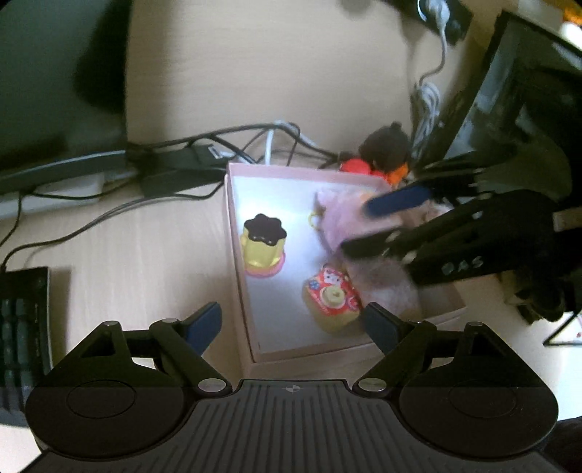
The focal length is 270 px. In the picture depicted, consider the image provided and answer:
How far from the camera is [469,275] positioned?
117mm

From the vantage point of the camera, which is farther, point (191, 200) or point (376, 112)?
point (376, 112)

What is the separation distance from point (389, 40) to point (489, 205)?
0.36 meters

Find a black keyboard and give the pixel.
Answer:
(24, 335)

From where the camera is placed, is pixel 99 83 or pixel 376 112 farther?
pixel 376 112

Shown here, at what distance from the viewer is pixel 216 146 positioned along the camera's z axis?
1.170 feet

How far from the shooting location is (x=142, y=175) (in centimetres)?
28.7

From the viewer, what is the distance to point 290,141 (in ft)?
1.24

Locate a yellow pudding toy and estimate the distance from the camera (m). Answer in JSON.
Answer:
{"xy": [263, 244], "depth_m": 0.241}

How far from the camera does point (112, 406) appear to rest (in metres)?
0.04

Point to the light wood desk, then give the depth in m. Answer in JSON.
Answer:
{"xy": [127, 247], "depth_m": 0.247}

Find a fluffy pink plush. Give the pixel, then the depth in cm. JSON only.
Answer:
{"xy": [349, 222], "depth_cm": 25.5}

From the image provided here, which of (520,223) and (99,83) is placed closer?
(520,223)

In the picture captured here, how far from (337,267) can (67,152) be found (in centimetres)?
27.9

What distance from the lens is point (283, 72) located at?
0.32 meters

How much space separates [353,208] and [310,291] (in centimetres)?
9.0

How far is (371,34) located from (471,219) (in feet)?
1.14

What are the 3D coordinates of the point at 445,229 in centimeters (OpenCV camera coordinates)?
(8.5, -0.7, 13.5)

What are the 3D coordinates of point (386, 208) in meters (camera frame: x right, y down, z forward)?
(0.083, -0.029, 0.231)

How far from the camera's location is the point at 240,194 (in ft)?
0.95

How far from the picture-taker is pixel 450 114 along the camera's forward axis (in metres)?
0.43
